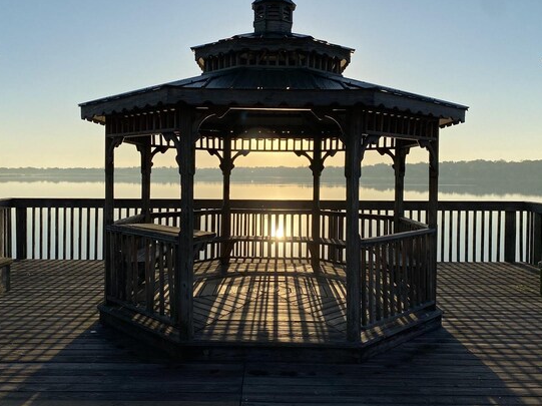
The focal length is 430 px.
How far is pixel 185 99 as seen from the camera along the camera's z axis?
396 cm

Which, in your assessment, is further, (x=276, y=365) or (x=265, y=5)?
(x=265, y=5)

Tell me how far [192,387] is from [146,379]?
44 cm

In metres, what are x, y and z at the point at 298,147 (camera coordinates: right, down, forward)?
(0.50, -1.02, 7.92)

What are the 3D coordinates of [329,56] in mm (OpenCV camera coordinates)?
(795, -2006, 5848)

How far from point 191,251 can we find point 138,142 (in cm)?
271

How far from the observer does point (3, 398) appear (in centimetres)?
341

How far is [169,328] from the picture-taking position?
4.62 meters

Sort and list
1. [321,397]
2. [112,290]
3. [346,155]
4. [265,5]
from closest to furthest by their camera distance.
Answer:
1. [321,397]
2. [346,155]
3. [112,290]
4. [265,5]

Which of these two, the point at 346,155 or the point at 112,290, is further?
the point at 112,290

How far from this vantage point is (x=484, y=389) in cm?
367

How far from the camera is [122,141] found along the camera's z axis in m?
5.34

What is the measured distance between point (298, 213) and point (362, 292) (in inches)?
157

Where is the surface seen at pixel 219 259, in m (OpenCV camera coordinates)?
(-0.97, 1.05, 8.16)

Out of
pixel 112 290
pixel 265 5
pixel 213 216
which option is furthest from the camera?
pixel 213 216

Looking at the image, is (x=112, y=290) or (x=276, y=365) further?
(x=112, y=290)

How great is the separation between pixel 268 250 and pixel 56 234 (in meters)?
4.51

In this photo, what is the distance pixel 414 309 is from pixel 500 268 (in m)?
4.34

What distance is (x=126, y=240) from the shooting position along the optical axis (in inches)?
198

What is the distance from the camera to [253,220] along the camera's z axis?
8395mm

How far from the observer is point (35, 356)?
4.18 meters

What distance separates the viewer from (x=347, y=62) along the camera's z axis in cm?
640

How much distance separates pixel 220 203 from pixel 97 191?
62532mm
